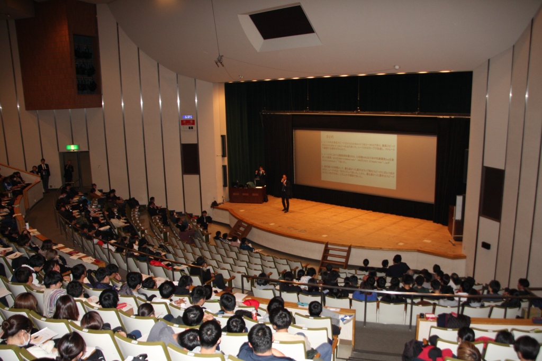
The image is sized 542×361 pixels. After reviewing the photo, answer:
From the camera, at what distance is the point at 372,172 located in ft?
49.1

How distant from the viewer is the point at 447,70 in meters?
10.5

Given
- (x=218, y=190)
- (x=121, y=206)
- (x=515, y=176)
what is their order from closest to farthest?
(x=515, y=176) → (x=121, y=206) → (x=218, y=190)

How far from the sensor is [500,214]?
30.7 ft

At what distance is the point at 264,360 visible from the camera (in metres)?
3.51

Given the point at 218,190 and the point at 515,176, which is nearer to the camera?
the point at 515,176

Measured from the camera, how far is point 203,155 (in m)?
16.1

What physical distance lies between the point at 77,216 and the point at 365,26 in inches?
366

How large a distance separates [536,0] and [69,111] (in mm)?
15835

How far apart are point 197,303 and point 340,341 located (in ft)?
6.09

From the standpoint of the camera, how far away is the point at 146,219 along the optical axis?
15500mm

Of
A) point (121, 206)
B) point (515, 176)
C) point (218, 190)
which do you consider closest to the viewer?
point (515, 176)

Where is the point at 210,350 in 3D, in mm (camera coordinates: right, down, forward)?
(-512, 1447, 3607)

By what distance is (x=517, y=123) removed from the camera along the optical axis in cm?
873

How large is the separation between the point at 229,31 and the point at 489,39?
6.39 metres

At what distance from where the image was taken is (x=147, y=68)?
1588 centimetres

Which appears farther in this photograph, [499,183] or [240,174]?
[240,174]

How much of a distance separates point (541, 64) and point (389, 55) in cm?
345

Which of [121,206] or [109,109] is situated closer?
[121,206]

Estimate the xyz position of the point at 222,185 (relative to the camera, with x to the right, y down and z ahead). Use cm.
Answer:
(-190, 20, 1642)

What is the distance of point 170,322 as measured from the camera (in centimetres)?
431

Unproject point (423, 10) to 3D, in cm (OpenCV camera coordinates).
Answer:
(309, -343, 855)

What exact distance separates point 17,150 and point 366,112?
13698 mm
